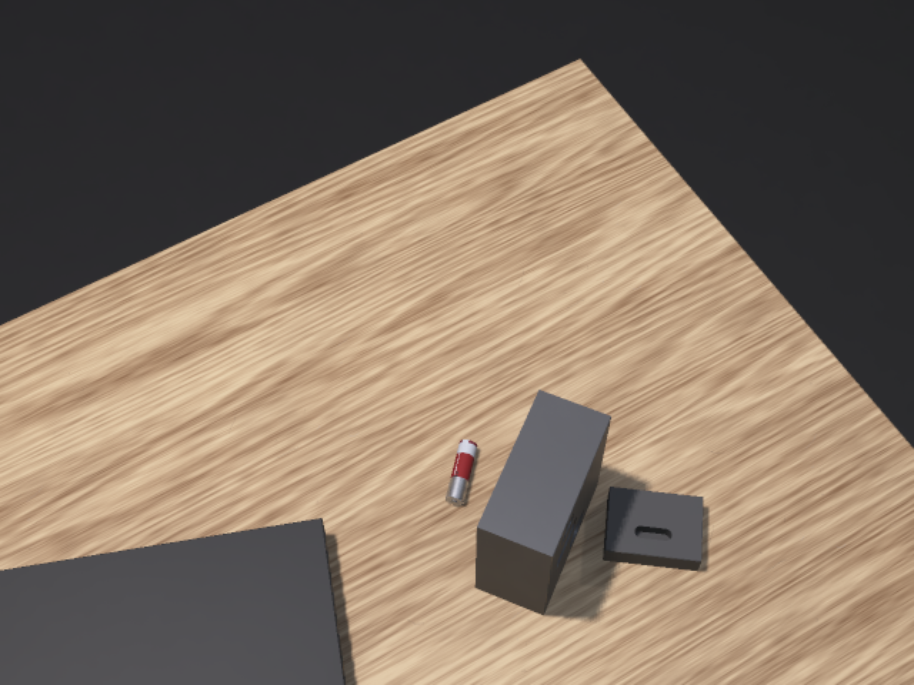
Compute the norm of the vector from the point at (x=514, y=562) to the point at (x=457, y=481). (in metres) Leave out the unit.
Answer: 0.117
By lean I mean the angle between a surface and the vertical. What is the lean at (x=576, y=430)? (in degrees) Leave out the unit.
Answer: 90
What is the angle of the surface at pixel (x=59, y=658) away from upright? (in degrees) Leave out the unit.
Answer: 90
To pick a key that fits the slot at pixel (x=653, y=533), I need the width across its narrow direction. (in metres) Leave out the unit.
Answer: 0.010
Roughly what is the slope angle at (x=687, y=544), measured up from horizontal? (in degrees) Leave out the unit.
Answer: 0
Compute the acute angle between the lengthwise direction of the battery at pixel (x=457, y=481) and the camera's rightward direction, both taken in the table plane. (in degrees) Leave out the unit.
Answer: 77
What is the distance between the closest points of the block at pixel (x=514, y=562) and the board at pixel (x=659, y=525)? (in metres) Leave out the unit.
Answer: 0.010
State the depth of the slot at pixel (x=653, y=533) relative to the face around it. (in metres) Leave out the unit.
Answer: 0.011
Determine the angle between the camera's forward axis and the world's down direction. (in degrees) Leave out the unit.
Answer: 31
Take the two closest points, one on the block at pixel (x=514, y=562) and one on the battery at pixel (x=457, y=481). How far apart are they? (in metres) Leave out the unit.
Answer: 0.033
